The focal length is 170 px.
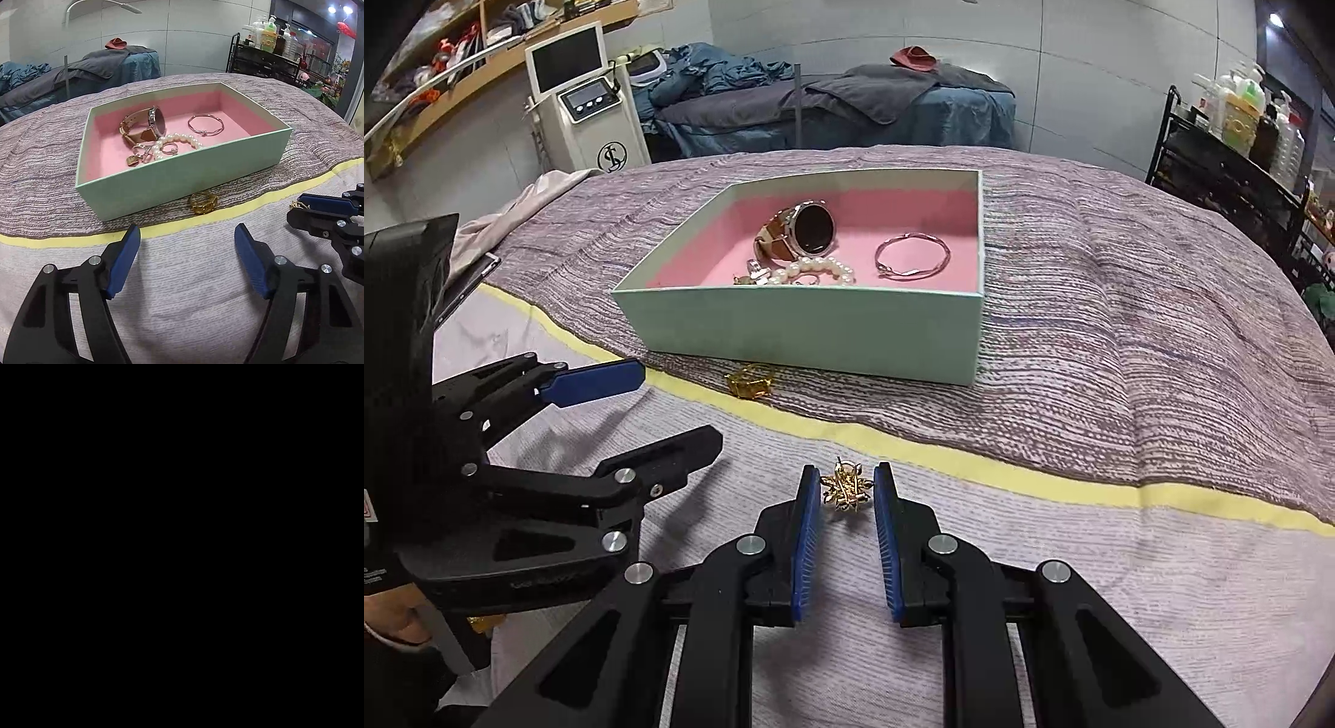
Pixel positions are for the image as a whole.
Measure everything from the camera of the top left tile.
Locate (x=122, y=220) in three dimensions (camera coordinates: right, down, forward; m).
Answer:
(-0.052, 0.034, 0.142)

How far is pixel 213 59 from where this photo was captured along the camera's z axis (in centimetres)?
105.7

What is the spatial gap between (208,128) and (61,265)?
23.6 centimetres

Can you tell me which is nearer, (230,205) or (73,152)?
(230,205)

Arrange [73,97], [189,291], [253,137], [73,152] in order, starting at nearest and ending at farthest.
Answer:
[189,291]
[253,137]
[73,152]
[73,97]

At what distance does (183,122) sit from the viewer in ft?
0.790

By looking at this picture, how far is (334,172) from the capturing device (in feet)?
0.527

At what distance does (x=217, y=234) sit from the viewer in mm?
130

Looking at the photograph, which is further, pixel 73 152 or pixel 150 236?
pixel 73 152

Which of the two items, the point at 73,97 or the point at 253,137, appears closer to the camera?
the point at 253,137

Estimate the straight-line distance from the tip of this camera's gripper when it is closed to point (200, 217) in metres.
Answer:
0.017

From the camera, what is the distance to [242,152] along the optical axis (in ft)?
0.457

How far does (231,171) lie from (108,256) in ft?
0.400

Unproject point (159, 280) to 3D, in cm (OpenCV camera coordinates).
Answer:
(-1.6, 6.9, 10.7)

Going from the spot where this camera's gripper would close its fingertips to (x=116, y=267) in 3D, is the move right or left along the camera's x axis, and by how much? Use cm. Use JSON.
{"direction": "left", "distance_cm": 3.6}

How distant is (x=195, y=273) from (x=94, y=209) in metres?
0.091

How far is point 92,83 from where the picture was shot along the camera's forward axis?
0.643 metres

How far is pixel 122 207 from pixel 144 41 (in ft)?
4.755

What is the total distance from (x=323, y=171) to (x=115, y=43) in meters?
1.004

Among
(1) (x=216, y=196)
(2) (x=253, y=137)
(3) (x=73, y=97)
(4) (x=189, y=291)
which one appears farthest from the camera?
(3) (x=73, y=97)

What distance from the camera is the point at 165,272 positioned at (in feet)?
0.362

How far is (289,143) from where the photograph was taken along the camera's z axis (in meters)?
0.197

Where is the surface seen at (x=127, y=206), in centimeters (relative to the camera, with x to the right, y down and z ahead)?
(-4.5, 2.0, 13.6)

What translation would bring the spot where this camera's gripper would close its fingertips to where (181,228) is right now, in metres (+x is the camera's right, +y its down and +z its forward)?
(-0.004, 0.003, 0.005)

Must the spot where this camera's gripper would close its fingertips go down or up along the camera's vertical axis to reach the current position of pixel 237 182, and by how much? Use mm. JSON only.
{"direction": "up", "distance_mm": 33}

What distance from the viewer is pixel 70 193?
0.161 meters

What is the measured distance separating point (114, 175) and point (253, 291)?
0.125 m
